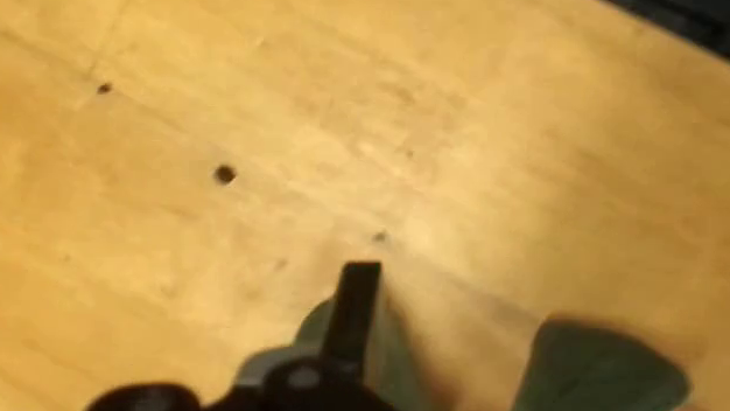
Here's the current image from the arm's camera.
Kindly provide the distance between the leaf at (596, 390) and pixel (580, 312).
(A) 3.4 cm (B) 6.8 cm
(A)
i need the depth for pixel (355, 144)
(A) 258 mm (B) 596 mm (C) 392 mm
(C)
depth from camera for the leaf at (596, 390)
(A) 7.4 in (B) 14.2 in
(B)
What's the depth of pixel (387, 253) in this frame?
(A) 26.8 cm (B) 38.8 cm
(B)
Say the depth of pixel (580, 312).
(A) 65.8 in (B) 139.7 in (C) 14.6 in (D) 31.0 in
(C)
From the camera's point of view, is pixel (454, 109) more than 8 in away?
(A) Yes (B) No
(A)
